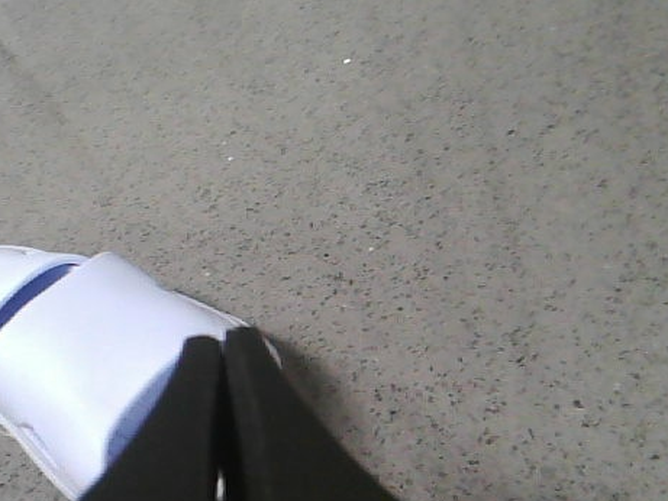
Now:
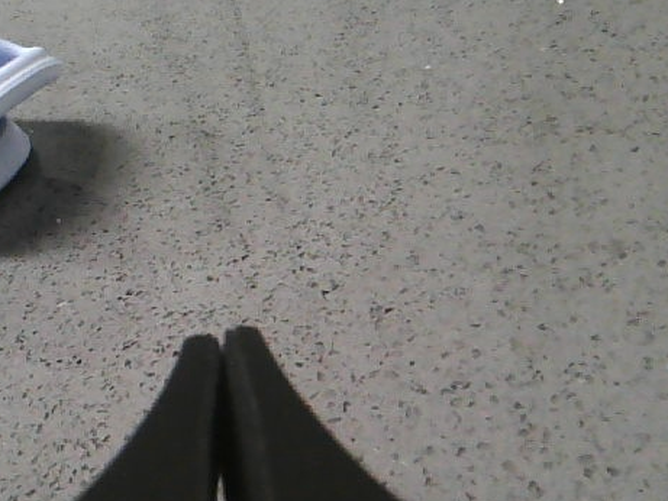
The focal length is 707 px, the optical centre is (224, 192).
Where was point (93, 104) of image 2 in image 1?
[311, 317]
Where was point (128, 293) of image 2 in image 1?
out of view
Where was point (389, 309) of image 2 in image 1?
out of view
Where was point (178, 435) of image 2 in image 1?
on the gripper
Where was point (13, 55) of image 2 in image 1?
hidden
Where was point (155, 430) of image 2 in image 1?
on the gripper
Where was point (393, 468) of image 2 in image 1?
out of view
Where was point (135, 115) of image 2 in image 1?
[356, 353]
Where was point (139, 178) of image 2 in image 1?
hidden
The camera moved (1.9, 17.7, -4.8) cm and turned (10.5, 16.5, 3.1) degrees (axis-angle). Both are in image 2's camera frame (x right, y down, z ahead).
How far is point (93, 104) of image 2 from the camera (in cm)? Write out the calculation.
In image 1: (311, 317)
Lens distortion: small
With the camera's turn undone = (311, 317) rotated by (-10.5, -16.5, -3.1) degrees = (115, 459)
Parallax in y = 459 - 104 = 355 px
Pixels from centre = 459 - 192 = 267 px
Depth = (focal length * move down - pixels from centre * move ahead) / parallax = (707 * 17.7 - 267 * (-4.8)) / 355 = (12513.9 - (-1281.6)) / 355 = 13795.5 / 355 = 38.9 cm
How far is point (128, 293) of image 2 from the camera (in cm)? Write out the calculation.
In image 1: out of view, so can't triangulate
Depth by eye ≈ 27.1 cm
